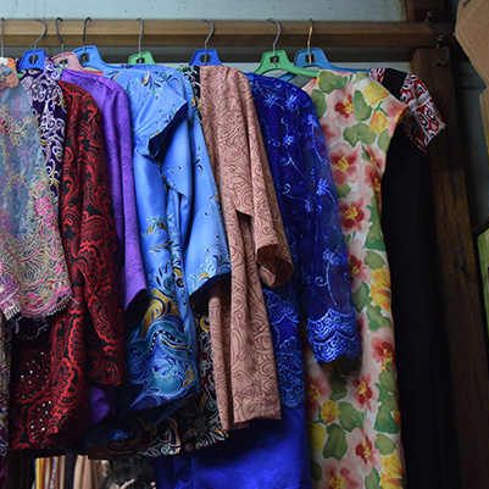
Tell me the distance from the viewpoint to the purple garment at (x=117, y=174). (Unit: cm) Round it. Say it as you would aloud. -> two hundred eighty-nine centimetres
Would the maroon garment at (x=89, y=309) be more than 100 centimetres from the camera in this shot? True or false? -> true
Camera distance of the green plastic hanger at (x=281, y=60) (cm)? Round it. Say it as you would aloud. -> three hundred thirty-four centimetres
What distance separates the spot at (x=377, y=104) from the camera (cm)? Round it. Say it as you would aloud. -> three hundred fourteen centimetres
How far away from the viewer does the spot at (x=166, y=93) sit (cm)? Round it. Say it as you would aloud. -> two hundred ninety-nine centimetres
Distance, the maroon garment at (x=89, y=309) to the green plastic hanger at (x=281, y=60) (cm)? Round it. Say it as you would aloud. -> one hundred six centimetres
